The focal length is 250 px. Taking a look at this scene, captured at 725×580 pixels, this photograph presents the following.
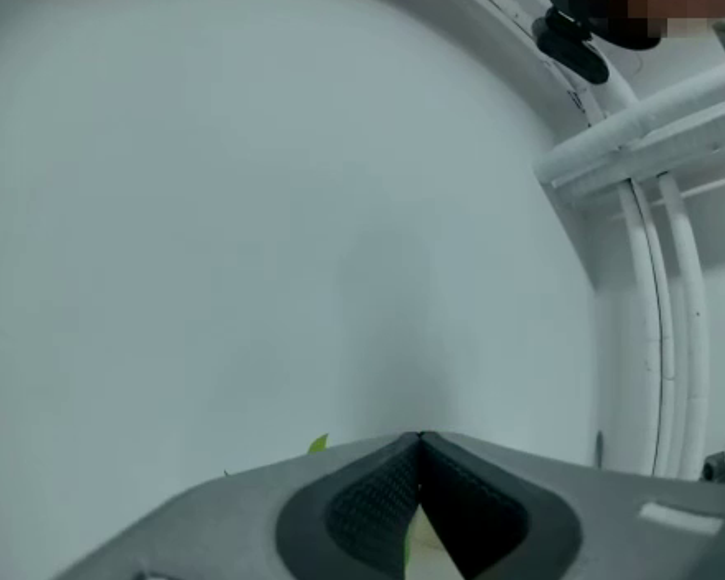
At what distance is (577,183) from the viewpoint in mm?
862

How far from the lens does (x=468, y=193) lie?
0.68 metres

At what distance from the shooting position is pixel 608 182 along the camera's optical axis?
0.74 m

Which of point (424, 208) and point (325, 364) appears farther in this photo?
point (424, 208)

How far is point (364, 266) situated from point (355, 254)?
0.03m

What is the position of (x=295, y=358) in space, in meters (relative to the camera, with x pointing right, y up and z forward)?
(-0.119, -0.117, 0.431)

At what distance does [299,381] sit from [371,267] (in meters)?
0.26

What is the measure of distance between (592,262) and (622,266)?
0.16 m

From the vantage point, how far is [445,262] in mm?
594

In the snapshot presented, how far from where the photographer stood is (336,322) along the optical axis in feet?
1.54

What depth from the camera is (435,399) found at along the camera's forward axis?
1.641 feet

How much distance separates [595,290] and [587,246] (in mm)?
252

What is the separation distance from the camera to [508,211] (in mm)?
744

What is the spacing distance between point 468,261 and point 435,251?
0.11m

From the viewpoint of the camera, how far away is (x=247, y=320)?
0.42 metres

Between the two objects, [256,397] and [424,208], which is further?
[424,208]

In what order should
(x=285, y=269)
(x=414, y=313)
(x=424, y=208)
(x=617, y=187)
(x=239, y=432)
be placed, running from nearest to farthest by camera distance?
(x=239, y=432) → (x=285, y=269) → (x=414, y=313) → (x=424, y=208) → (x=617, y=187)

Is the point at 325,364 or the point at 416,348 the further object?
the point at 416,348

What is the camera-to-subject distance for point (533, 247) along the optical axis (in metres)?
0.76

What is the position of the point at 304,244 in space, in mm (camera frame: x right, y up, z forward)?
(-112, 86, 485)

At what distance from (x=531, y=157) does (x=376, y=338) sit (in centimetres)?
111.5

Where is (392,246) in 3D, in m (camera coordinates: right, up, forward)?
(0.066, 0.098, 0.551)

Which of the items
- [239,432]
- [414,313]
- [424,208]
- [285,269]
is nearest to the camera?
[239,432]
